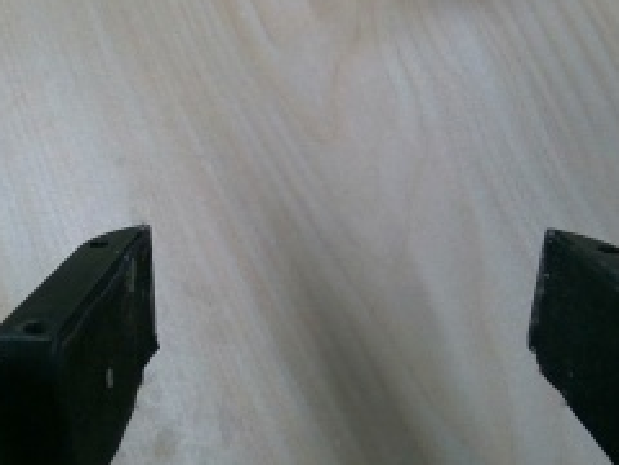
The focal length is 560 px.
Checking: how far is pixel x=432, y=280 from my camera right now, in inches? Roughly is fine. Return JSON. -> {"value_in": 6}
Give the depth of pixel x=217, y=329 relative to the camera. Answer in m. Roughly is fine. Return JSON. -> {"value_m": 0.15}
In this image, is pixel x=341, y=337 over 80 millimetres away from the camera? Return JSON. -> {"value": true}
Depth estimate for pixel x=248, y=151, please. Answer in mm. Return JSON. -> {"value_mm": 152}
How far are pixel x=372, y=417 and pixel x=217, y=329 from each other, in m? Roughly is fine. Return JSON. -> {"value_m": 0.05}
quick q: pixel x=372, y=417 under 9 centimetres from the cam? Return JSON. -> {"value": false}
